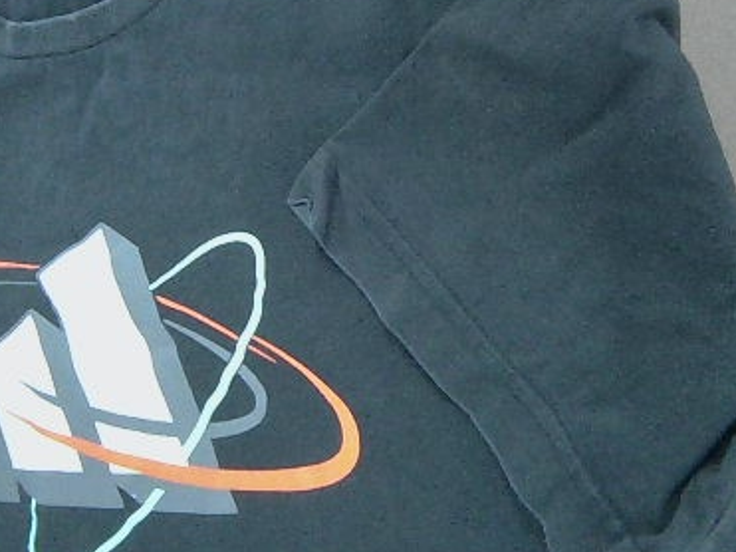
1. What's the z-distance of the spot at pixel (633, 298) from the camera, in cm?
27.5
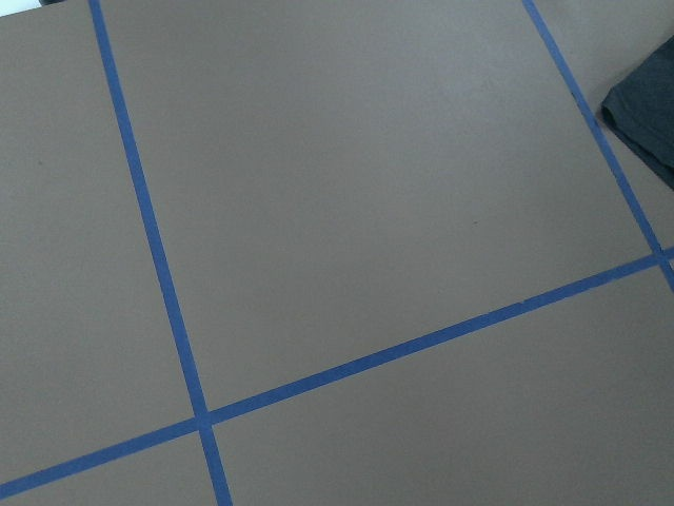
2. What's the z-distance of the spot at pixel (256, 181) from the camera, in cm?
42.0
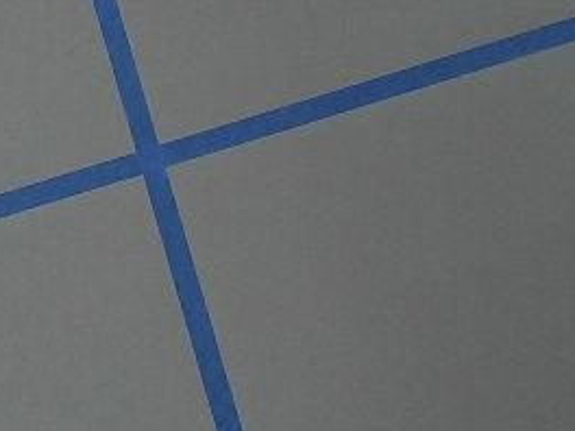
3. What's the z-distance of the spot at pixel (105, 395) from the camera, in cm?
41.7
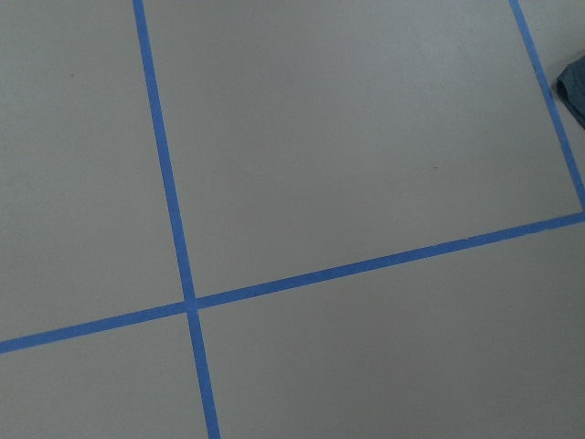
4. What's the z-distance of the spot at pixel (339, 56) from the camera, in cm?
44.2
